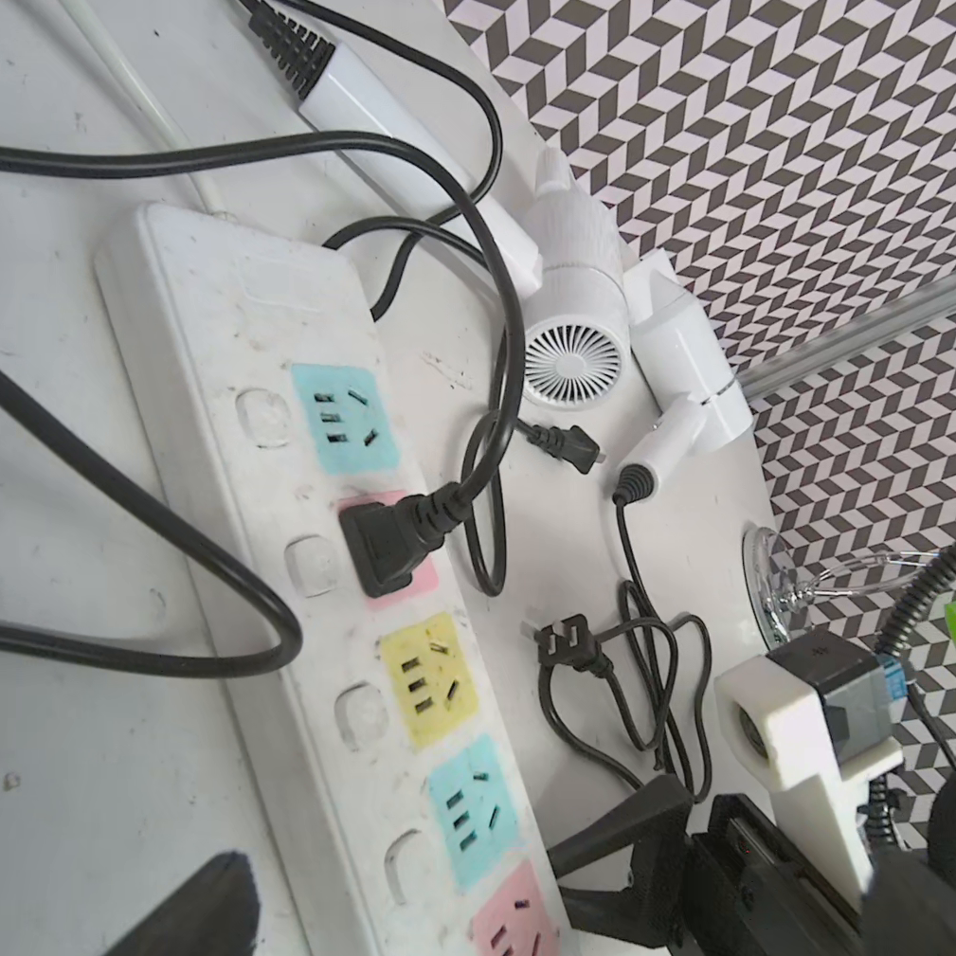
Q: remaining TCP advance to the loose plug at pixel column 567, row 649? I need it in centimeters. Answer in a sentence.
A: The forward offset of the loose plug at pixel column 567, row 649 from the gripper's fingertips along the gripper's pointing direction is 19.2 centimeters.
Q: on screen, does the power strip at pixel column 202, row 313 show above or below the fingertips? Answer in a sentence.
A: In the image, the power strip at pixel column 202, row 313 is above the fingertips.
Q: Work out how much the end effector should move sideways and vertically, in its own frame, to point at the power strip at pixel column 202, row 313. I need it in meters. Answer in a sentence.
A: In gripper coordinates, pointing the fingers straight at the power strip at pixel column 202, row 313 calls for a shift of 0.092 meters to the left and 0.052 meters up.
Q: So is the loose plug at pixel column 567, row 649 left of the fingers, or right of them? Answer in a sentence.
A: From the hand's current position, the loose plug at pixel column 567, row 649 is to the right.
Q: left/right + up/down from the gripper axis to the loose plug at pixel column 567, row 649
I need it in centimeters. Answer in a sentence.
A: In the gripper frame, pointing the fingers straight at the loose plug at pixel column 567, row 649 calls for a shift of 2.3 centimeters to the right and 11.5 centimeters down.
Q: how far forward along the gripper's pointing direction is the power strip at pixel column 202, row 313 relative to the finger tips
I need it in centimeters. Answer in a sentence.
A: Counting only the direction the gripper points, the power strip at pixel column 202, row 313 is ahead of the jaw tips by 12.4 centimeters.
